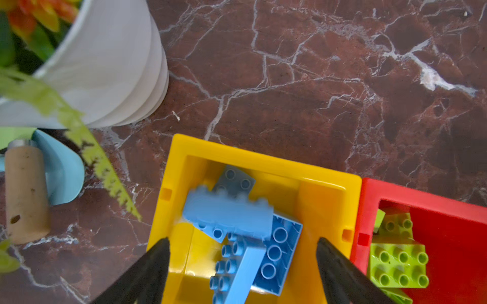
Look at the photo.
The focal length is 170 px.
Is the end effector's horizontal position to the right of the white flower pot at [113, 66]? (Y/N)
Y.
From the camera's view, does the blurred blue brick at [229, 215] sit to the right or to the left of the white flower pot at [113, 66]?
Right.
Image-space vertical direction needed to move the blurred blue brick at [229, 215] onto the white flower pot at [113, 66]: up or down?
Up.
